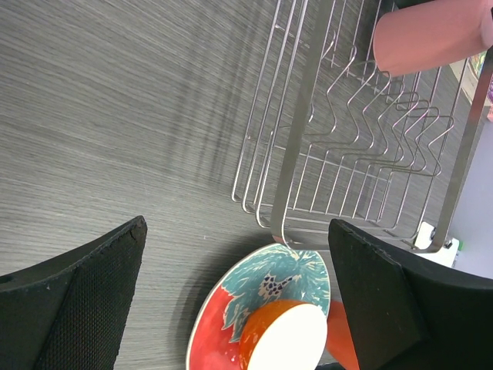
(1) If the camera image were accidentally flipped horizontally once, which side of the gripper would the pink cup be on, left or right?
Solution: left
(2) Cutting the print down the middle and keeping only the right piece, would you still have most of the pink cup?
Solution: yes
